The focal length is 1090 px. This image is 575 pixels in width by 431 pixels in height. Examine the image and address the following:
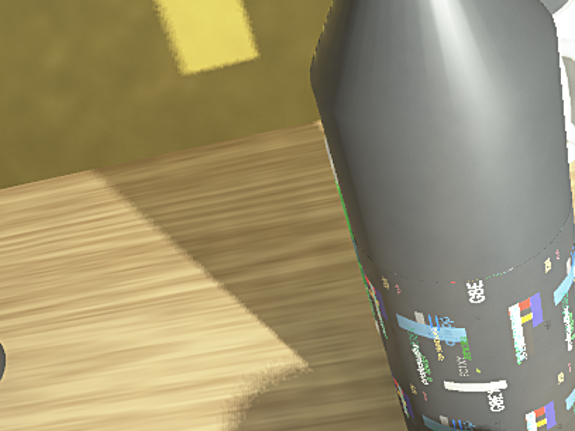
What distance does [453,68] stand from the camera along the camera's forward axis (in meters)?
0.366

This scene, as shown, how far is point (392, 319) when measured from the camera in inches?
18.19

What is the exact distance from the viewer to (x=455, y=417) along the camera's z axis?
1.599ft

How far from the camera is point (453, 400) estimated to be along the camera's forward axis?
47.9 centimetres

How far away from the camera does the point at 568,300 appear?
0.458 metres

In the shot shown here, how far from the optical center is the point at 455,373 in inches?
18.28

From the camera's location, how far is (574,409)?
503 mm

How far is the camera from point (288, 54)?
3.550ft

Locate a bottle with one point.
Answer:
(457, 189)
